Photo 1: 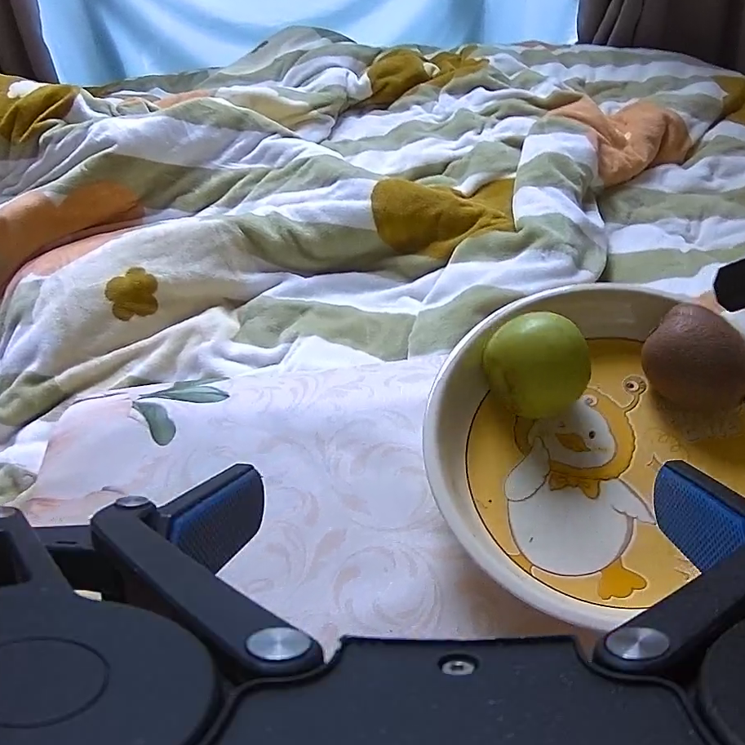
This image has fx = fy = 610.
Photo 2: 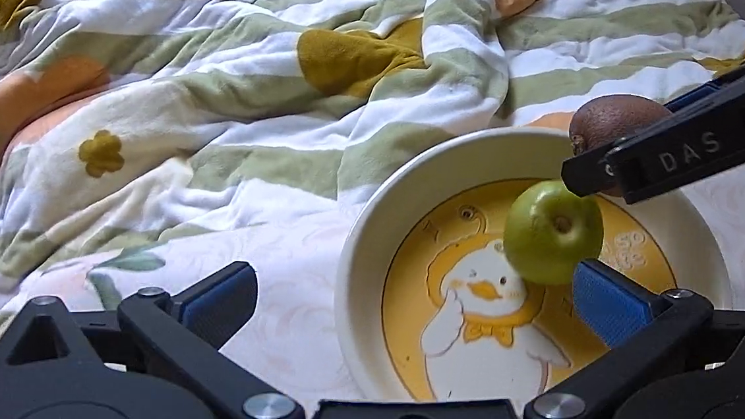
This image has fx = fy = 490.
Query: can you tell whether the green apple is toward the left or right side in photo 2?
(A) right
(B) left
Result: A
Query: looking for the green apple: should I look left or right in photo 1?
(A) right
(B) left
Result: A
